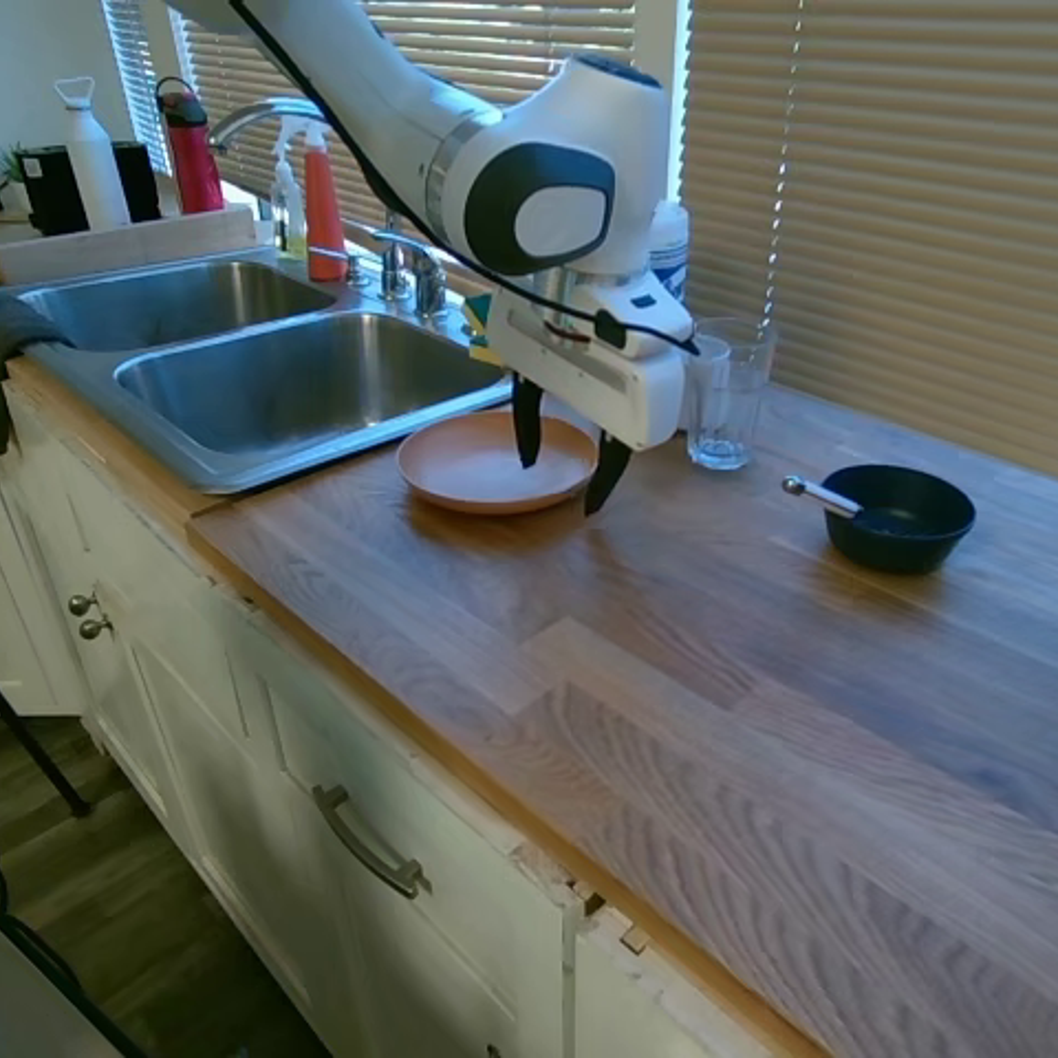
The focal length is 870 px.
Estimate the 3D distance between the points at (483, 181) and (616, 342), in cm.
15.2
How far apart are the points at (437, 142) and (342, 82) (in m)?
0.07
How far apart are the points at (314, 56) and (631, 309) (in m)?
0.25
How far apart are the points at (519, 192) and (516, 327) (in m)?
0.21
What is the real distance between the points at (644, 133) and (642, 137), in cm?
0.3
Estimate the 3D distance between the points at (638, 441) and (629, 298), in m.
0.11
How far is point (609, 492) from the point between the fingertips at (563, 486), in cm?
5.5
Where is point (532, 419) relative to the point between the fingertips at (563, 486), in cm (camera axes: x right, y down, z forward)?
-2.7, -5.8, -1.5
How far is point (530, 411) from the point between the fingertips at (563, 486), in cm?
7.4
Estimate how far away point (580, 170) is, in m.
0.53
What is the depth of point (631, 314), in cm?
61.7
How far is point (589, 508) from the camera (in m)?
0.75
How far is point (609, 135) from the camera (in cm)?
55.2
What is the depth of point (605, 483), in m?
0.73
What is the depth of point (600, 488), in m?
0.73
